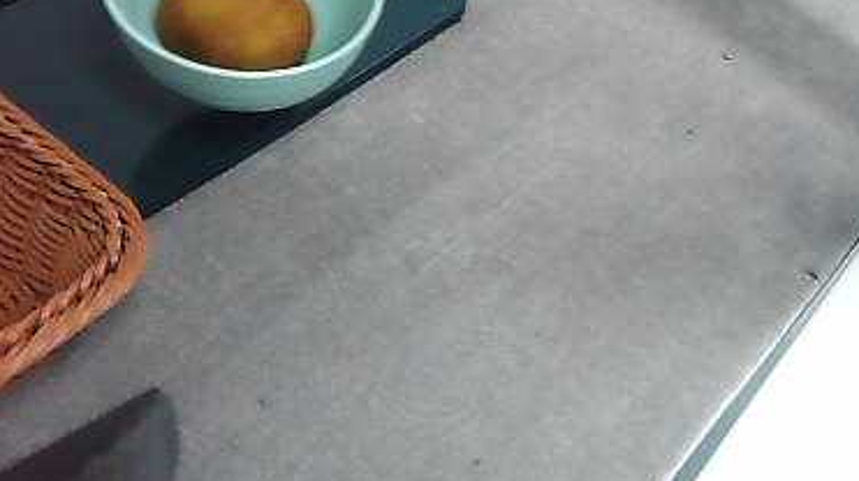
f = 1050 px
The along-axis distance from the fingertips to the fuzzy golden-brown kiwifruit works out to 39.7 cm.
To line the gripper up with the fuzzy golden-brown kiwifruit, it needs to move 16.4 cm to the left.
